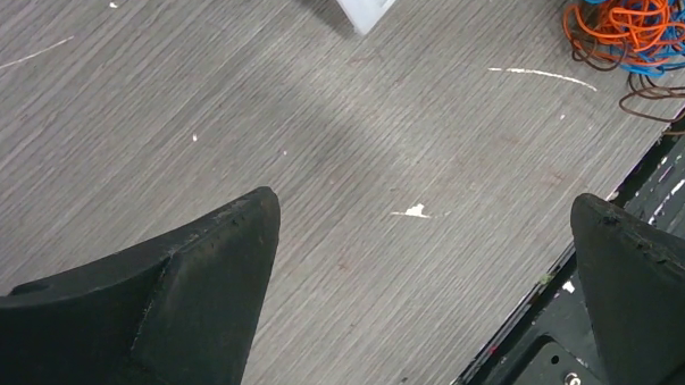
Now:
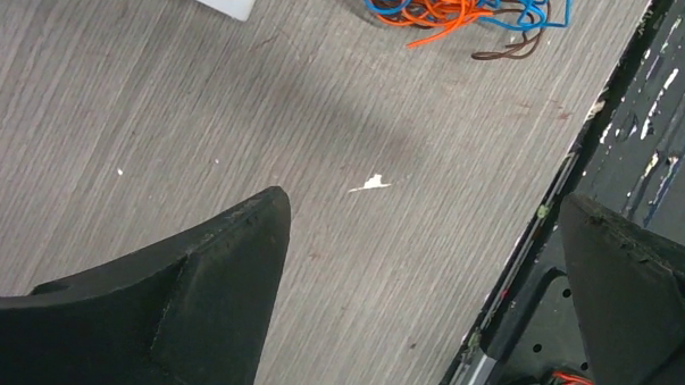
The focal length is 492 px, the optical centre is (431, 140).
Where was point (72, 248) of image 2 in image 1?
[122, 198]
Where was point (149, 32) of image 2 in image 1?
[266, 21]
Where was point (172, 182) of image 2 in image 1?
[238, 160]
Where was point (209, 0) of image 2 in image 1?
[350, 8]
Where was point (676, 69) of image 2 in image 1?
[683, 180]
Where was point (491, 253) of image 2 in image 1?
[496, 305]
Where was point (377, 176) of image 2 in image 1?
[420, 206]
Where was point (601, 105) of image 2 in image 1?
[616, 194]
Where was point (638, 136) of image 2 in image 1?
hidden
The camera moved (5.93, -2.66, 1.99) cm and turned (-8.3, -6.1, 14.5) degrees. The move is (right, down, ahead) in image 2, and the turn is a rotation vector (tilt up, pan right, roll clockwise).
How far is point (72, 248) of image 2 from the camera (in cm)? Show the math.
Match in image 1: (122, 198)
Lens distortion: small
Corrected for the turn = (122, 198) rotated by (8.3, 6.1, -14.5) degrees = (208, 190)
Disparity in x = 208 - 72 = 136 px
Pixels from centre = 208 - 431 = -223 px
Depth = (focal length · move right - pixels from centre · move ahead) / disparity = (492 · 5.93 - (-223) · 1.99) / 136 = (2917.56 - (-443.77)) / 136 = 3361.33 / 136 = 24.7 cm
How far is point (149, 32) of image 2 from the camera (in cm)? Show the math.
Match in image 1: (266, 21)
Lens distortion: small
Corrected for the turn = (266, 21) rotated by (8.3, 6.1, -14.5) degrees = (283, -12)
Disparity in x = 283 - 149 = 134 px
Pixels from centre = 283 - 431 = -148 px
Depth = (focal length · move right - pixels from centre · move ahead) / disparity = (492 · 5.93 - (-148) · 1.99) / 134 = (2917.56 - (-294.52)) / 134 = 3212.08 / 134 = 24.0 cm
